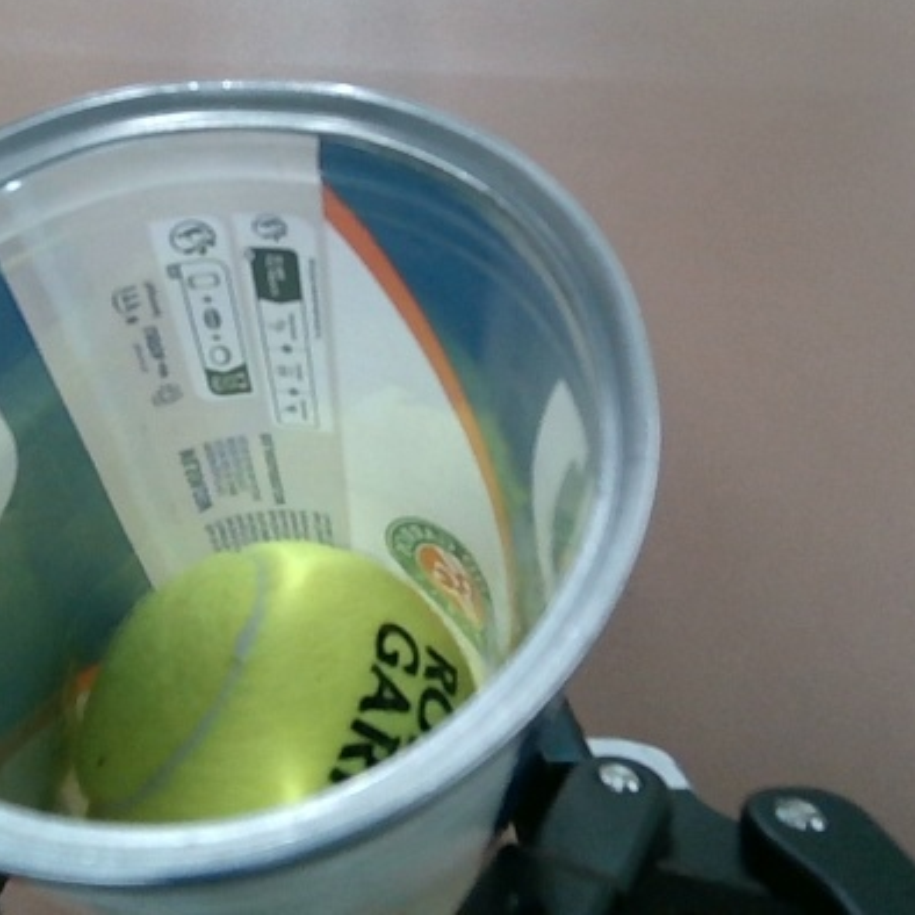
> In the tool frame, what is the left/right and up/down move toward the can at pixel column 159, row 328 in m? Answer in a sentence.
Go 0.020 m to the left and 0.070 m up.
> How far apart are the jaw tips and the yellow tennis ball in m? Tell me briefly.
Roughly 0.024 m.
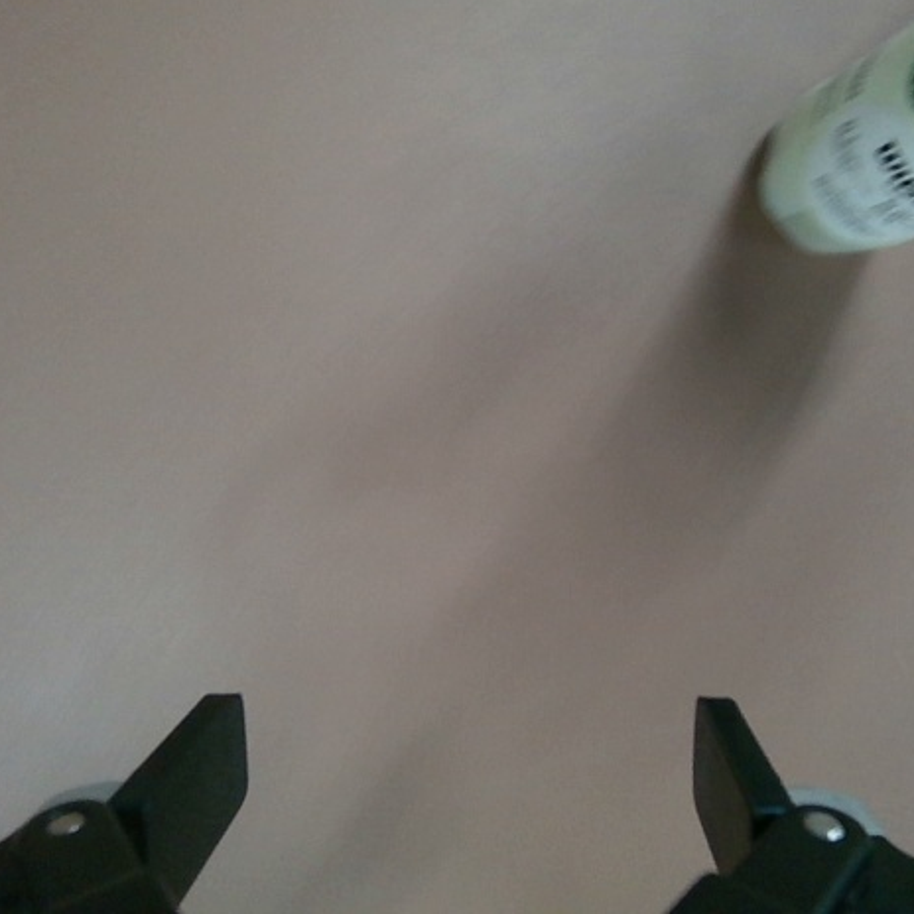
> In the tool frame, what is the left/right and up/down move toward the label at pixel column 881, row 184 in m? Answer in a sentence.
Go 0.142 m to the right and 0.148 m up.
